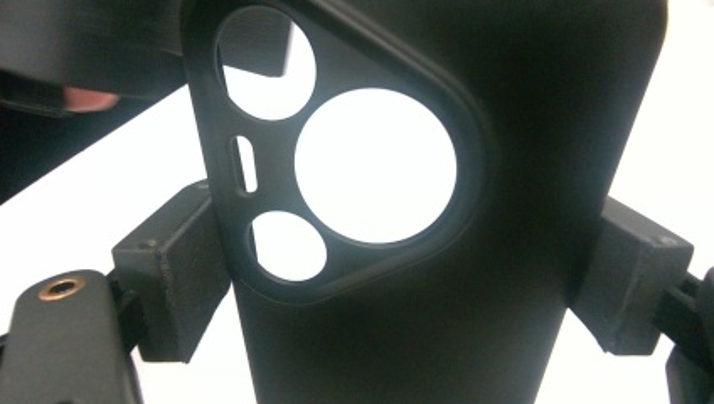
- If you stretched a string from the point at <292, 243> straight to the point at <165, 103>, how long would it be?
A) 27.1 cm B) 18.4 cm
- A
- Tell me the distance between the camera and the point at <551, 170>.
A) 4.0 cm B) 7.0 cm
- B
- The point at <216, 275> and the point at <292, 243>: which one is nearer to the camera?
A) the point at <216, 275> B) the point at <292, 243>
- A
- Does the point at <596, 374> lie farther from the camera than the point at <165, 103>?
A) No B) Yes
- A
